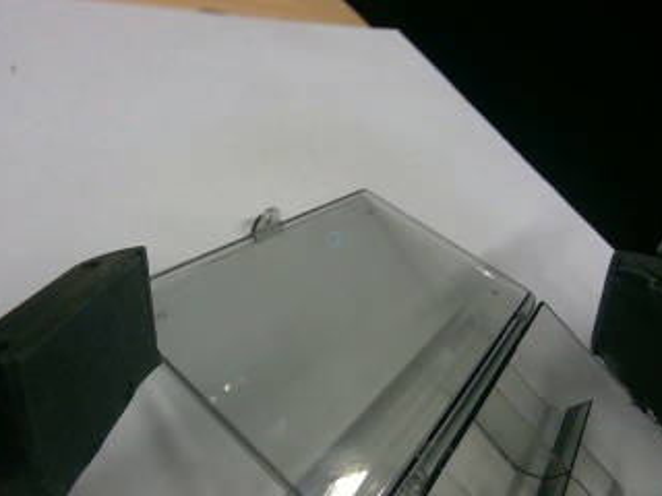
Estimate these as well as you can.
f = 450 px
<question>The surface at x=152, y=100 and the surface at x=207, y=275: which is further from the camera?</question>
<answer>Looks like the surface at x=152, y=100.</answer>
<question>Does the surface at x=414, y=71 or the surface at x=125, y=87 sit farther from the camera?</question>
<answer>I'd go with the surface at x=414, y=71.</answer>
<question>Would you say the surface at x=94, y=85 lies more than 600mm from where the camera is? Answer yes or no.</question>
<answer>No</answer>
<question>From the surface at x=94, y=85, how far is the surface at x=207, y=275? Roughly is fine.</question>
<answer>Around 128mm.</answer>
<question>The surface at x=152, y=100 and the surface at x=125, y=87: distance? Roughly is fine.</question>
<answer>About 15mm.</answer>
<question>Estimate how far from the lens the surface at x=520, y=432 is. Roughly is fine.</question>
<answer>I'd estimate 245mm.</answer>
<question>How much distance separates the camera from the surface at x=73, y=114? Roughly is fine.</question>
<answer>Its depth is about 221mm.</answer>
